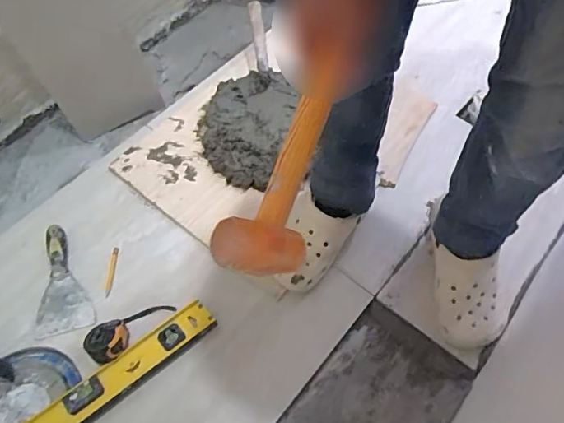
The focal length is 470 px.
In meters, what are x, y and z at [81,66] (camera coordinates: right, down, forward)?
(-0.381, -0.276, 0.895)

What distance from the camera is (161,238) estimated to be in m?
0.875

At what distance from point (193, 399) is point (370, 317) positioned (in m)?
0.318

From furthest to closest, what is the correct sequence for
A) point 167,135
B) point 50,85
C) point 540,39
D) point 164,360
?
point 167,135 → point 50,85 → point 164,360 → point 540,39

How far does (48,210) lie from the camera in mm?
913

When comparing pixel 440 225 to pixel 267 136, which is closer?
pixel 440 225

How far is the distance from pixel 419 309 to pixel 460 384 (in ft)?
0.438

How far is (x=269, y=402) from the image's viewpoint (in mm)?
734

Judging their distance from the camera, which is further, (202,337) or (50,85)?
(50,85)

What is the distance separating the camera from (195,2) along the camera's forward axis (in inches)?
47.20

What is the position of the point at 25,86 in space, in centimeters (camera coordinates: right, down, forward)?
(-53.6, -26.1, 98.8)

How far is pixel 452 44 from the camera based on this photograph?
1.143 meters

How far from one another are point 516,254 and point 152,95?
842 millimetres

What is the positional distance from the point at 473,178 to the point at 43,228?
0.746 metres

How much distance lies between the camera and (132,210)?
0.921 m

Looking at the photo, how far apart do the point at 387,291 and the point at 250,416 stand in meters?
0.311

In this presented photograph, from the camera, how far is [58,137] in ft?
3.359

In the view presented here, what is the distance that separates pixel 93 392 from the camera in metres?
0.723

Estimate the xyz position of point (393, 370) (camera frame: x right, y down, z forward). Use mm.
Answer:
(183, 260, 770)

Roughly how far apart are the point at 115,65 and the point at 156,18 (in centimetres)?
22.2

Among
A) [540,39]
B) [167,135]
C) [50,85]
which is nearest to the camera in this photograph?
[540,39]

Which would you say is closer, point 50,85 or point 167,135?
point 50,85

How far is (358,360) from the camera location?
30.65 inches
